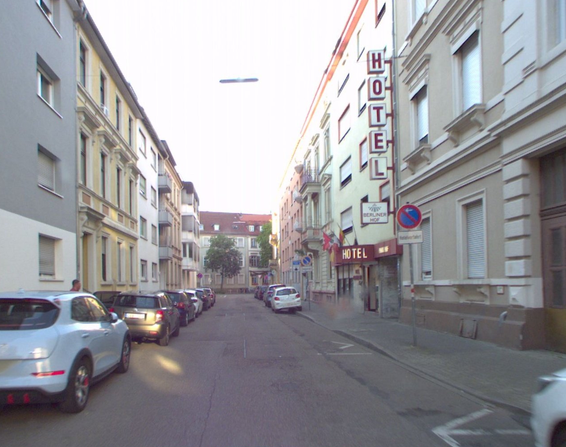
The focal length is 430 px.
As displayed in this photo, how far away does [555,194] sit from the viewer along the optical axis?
933 centimetres

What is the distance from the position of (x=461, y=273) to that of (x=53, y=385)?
10.6m

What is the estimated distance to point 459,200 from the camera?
491 inches

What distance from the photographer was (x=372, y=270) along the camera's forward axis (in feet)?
69.9

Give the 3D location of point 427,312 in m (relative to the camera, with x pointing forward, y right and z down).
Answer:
(13.82, 4.43, 2.80)

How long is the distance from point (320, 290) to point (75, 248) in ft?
62.2

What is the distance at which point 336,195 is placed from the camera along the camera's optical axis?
2693 centimetres

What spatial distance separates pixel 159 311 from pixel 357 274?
13.0m

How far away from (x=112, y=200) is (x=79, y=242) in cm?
554

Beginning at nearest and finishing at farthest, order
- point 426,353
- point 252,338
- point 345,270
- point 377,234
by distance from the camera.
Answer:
1. point 426,353
2. point 252,338
3. point 377,234
4. point 345,270

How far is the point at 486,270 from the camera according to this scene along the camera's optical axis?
1102 centimetres

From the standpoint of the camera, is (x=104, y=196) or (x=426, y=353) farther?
(x=104, y=196)

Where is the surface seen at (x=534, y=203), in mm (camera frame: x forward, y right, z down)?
(9563, 5022, -328)

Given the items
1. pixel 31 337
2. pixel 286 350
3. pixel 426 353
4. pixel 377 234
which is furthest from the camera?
pixel 377 234

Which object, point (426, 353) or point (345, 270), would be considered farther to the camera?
point (345, 270)

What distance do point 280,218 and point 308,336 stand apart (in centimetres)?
4541

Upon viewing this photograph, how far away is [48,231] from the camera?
1276 centimetres

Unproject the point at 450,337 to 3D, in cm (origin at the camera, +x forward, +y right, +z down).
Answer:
(1123, 420, 289)

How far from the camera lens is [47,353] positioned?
183 inches

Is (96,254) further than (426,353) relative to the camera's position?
Yes

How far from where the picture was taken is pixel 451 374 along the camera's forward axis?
24.2 ft

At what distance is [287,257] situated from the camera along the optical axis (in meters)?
53.0

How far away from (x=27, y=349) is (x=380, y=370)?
5902 mm
